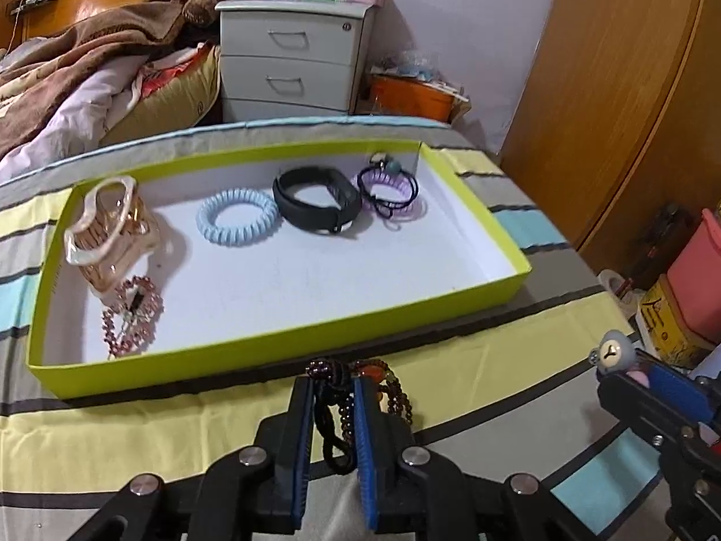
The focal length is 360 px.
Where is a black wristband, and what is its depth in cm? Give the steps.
Position in the image: (309, 216)
Opposite edges: (273, 194), (361, 203)
Apparent span = √((361 − 273)² + (203 − 194)²) = 88 px
Actual span ≈ 5.8 cm
Depth = focal length × actual span / apparent span = 360 × 5.8 / 88 = 23.7 cm
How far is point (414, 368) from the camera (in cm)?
17.9
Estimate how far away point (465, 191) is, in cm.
23.7
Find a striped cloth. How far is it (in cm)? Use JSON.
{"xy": [518, 378], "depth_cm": 18.2}
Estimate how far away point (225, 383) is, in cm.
16.2
